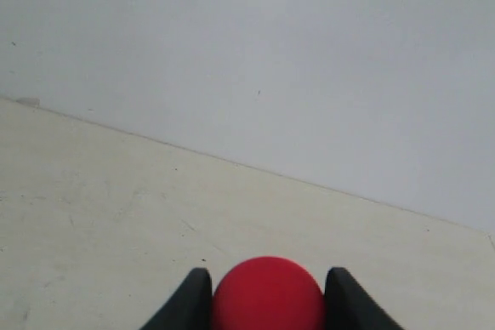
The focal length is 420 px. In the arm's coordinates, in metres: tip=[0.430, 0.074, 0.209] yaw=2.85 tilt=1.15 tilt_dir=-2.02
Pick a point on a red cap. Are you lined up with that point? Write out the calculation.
Red cap: pixel (268, 319)
Spot straight below the gripper: (269, 298)
Error right in the image ≈ -0.004 m
Error up in the image ≈ -0.012 m
Image right, in the arm's axes = (cos(yaw), sin(yaw)) = (cos(2.85), sin(2.85)) = (-0.958, 0.287)
Image up, in the arm's axes = (-sin(yaw), cos(yaw)) = (-0.287, -0.958)
Move = error right × image right + error up × image up = -0.004 × (-0.958, 0.287) + (-0.012) × (-0.287, -0.958) = (0.007, 0.010) m
New position = tip + move = (0.430, 0.074) + (0.007, 0.010) = (0.437, 0.084) m
Length of the move = √(0.007² + 0.010²) = 0.012 m
Lined up (within 0.02 m)? 0.012 < 0.02, so yes
